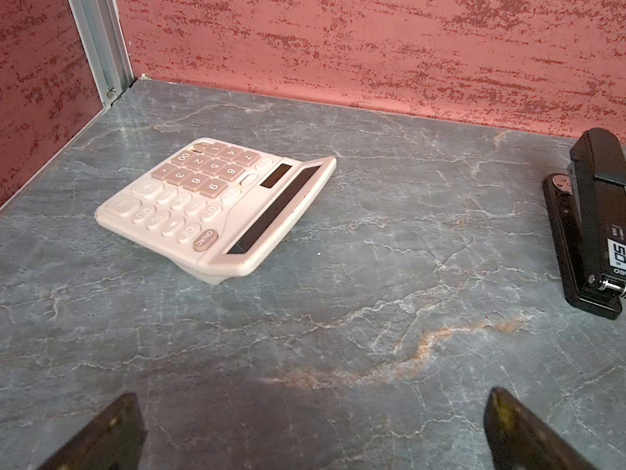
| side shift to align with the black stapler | 8.0 inches right. |
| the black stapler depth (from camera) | 9.9 inches. |
